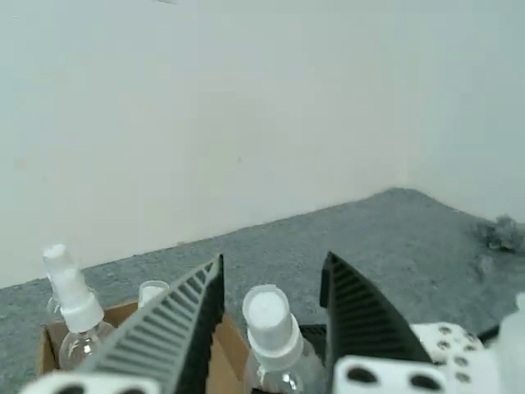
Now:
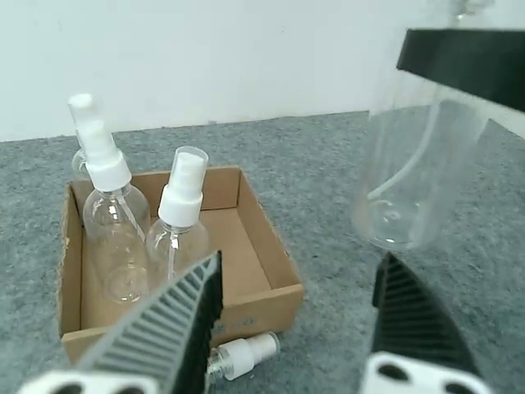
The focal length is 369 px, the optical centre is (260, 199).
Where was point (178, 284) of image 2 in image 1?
on the gripper
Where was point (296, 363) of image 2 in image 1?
out of view
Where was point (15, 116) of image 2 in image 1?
out of view
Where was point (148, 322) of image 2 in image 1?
on the gripper
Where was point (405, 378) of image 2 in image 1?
on the gripper
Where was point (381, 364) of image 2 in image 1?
on the gripper
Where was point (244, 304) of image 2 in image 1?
out of view
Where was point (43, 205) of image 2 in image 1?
[18, 353]
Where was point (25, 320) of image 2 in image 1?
out of view
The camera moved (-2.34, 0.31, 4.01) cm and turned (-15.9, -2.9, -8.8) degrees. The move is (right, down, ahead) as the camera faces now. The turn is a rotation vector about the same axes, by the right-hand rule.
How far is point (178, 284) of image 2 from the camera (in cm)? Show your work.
Match in image 1: it moves with the camera, so can't triangulate
Estimated depth ≈ 10.8 cm
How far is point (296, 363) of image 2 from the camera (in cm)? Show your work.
Match in image 1: out of view, so can't triangulate
Estimated depth ≈ 30.4 cm
